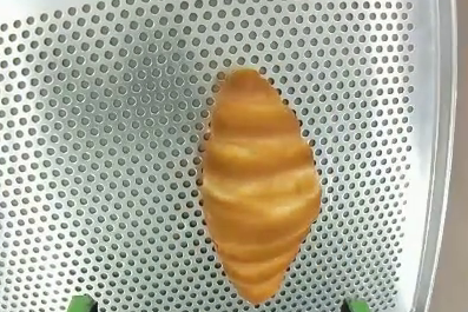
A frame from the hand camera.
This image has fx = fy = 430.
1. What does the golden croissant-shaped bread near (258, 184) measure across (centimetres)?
6.6 centimetres.
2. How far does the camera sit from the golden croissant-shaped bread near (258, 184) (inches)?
8.6 inches.
